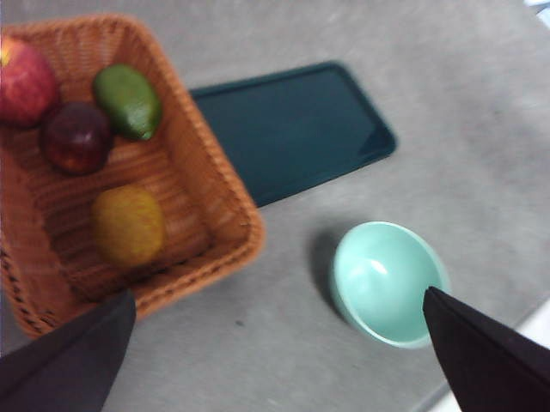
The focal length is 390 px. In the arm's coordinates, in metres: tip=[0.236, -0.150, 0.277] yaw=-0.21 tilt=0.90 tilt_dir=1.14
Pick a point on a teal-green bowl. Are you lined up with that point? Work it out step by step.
Teal-green bowl: pixel (384, 269)
Where the gripper would land if lowered vertically: (203, 382)
Offset right in the picture ≈ 0.189 m
Offset up in the picture ≈ 0.118 m
Picture right, in the arm's axes = (cos(yaw), sin(yaw)) = (cos(-0.21), sin(-0.21)) = (0.978, -0.208)
Picture up, in the arm's axes = (-sin(yaw), cos(yaw)) = (0.208, 0.978)
Move = offset right × picture right + offset up × picture up = 0.189 × (0.978, -0.208) + 0.118 × (0.208, 0.978) = (0.209, 0.076) m
Target = tip + move = (0.236, -0.150) + (0.209, 0.076) = (0.445, -0.074) m
Distance to move = √(0.209² + 0.076²) = 0.222 m
Lined up (within 0.02 m)? 0.222 ≥ 0.02, so no
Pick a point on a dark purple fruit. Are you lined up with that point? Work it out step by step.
Dark purple fruit: pixel (77, 139)
Where the gripper would land if lowered vertically: (203, 382)
Offset right in the picture ≈ -0.130 m
Offset up in the picture ≈ 0.180 m
Picture right, in the arm's axes = (cos(yaw), sin(yaw)) = (cos(-0.21), sin(-0.21)) = (0.978, -0.208)
Picture up, in the arm's axes = (-sin(yaw), cos(yaw)) = (0.208, 0.978)
Move = offset right × picture right + offset up × picture up = -0.130 × (0.978, -0.208) + 0.180 × (0.208, 0.978) = (-0.090, 0.203) m
Target = tip + move = (0.236, -0.150) + (-0.090, 0.203) = (0.146, 0.053) m
Distance to move = √((-0.090)² + 0.203²) = 0.222 m
Lined up (within 0.02 m)? 0.222 ≥ 0.02, so no
